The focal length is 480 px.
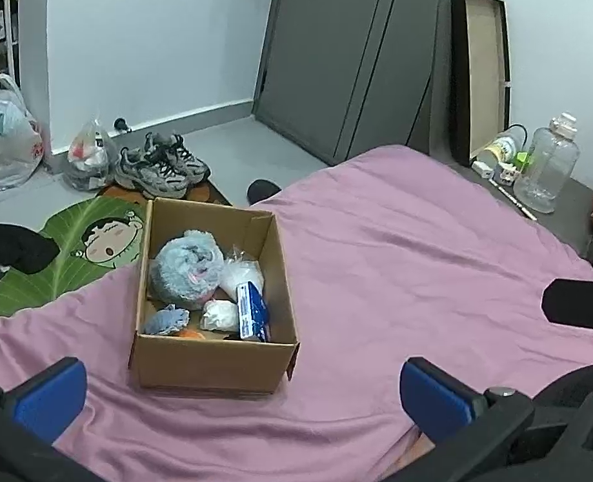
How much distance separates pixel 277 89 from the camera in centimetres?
182.8

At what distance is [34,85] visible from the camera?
1253 millimetres

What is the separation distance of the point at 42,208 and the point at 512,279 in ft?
3.97

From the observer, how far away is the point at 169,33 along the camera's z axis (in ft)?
4.66

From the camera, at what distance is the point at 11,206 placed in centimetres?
121.6

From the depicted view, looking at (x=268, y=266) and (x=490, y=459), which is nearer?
(x=490, y=459)

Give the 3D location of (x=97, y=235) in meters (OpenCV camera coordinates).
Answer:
(-0.528, -0.017, 1.206)

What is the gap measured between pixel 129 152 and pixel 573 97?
129.3cm

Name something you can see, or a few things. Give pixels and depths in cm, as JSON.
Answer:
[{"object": "open cardboard box", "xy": [211, 366], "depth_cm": 42.7}, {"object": "fluffy blue plush", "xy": [183, 268], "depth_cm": 50.2}, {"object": "small blue-grey soft toy", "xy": [167, 321], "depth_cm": 46.1}, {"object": "blue tissue pack", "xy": [252, 311], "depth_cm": 48.7}, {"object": "pink bed sheet", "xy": [411, 268], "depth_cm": 67.7}, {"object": "leaf mat", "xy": [63, 250], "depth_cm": 113.6}]

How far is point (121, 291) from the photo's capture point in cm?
52.1

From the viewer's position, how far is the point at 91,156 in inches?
51.11

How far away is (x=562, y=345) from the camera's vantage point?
611mm

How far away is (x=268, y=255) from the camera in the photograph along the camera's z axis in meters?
0.56

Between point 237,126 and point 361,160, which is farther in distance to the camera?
point 237,126

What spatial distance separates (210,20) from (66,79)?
546 mm

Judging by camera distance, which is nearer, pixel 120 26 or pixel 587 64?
pixel 587 64

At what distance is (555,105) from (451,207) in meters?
0.65

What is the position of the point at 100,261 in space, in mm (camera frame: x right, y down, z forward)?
(-492, 50, 1139)
